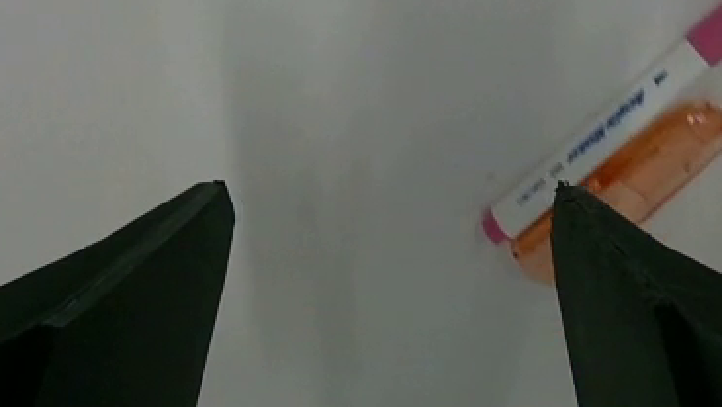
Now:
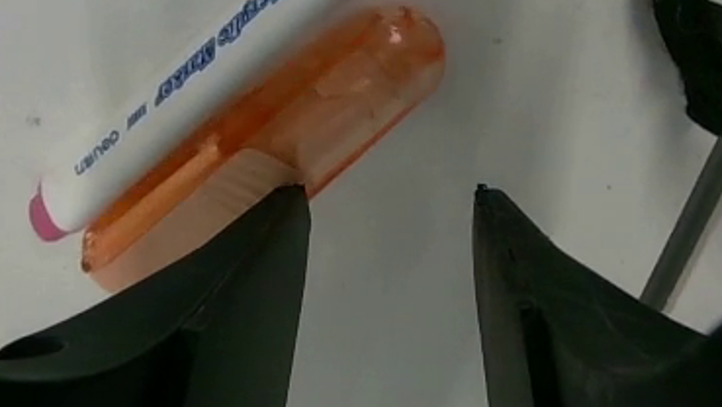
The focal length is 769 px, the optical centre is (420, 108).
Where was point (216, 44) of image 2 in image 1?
[604, 128]
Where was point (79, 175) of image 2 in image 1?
[519, 205]
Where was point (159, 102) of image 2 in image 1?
[569, 161]
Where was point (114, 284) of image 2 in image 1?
[531, 270]
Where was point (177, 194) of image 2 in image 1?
hidden
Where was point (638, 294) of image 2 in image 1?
out of view
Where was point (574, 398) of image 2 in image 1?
on the gripper
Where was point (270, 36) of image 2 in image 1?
[637, 122]
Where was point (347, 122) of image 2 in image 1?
[673, 167]
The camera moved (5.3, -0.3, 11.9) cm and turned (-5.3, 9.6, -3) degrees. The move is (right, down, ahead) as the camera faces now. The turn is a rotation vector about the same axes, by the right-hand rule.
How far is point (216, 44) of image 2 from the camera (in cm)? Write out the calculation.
In image 1: (604, 128)
Lens distortion: small
With the camera's turn undone = (604, 128) rotated by (5.3, -9.6, 3) degrees = (473, 63)
Shift in x = 473 - 216 = 257 px
Pixels from centre = 473 - 420 = 53 px
Depth = (focal length × move right - pixels from centre × move ahead) / shift = (769 × 5.3 - 53 × 11.9) / 257 = (4075.7 - 630.7) / 257 = 3445 / 257 = 13.4 cm
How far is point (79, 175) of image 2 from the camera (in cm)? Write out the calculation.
In image 1: (519, 205)
Lens distortion: small
With the camera's turn undone = (519, 205) rotated by (5.3, -9.6, 3) degrees = (386, 134)
Shift in x = 386 - 79 = 307 px
Pixels from centre = 386 - 420 = -34 px
Depth = (focal length × move right - pixels from centre × move ahead) / shift = (769 × 5.3 - (-34) × 11.9) / 307 = (4075.7 - (-404.6)) / 307 = 4480.3 / 307 = 14.6 cm
